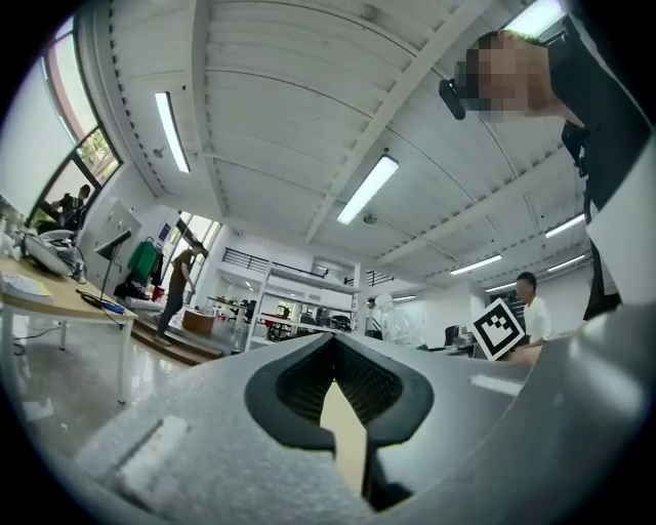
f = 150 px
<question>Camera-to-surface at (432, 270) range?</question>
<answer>3.9 metres</answer>
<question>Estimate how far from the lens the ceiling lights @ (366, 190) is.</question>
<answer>1.6 metres</answer>
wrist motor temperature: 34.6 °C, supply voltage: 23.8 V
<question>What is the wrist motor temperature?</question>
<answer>The wrist motor temperature is 34.6 °C.</answer>
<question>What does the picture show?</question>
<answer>A wide-angle view of a bright indoor workspace with a dark gripper in the foreground, people, tables, shelves and long ceiling lights.</answer>
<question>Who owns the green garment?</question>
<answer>Can't tell from the photo.</answer>
